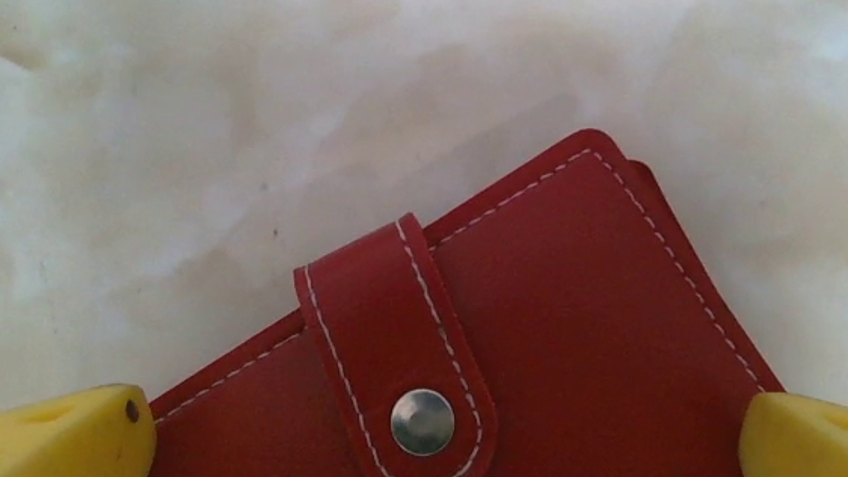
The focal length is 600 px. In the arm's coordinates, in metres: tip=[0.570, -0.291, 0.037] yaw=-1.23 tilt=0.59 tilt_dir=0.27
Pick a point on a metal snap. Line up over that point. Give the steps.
Metal snap: at (423, 421)
Where the gripper would land: (447, 419)
Gap right in the picture ≈ -0.003 m
Gap up in the picture ≈ 0.000 m
Picture right, in the arm's axes = (cos(yaw), sin(yaw)) = (cos(-1.23), sin(-1.23)) = (0.334, -0.942)
Picture up, in the arm's axes = (-sin(yaw), cos(yaw)) = (0.942, 0.334)
Move = gap right * picture right + gap up * picture up = -0.003 * (0.334, -0.942) + 0.000 * (0.942, 0.334) = (-0.001, 0.003) m
Target = tip + move = (0.570, -0.291) + (-0.001, 0.003) = (0.569, -0.288) m
Length of the move = sqrt((-0.001)^2 + 0.003^2) = 0.003 m
Already lined up (within 0.02 m)? 0.003 < 0.02, so yes
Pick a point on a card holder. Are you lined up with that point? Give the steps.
Card holder: at (574, 334)
Where the gripper would land: (447, 419)
Gap right in the picture ≈ 0.020 m
Gap up in the picture ≈ 0.013 m
Picture right, in the arm's axes = (cos(yaw), sin(yaw)) = (cos(-1.23), sin(-1.23)) = (0.334, -0.942)
Picture up, in the arm's axes = (-sin(yaw), cos(yaw)) = (0.942, 0.334)
Move = gap right * picture right + gap up * picture up = 0.020 * (0.334, -0.942) + 0.013 * (0.942, 0.334) = (0.019, -0.014) m
Target = tip + move = (0.570, -0.291) + (0.019, -0.014) = (0.589, -0.305) m
Length of the move = sqrt(0.019^2 + (-0.014)^2) = 0.024 m
Lined up (within 0.02 m)? 0.024 >= 0.02, so no
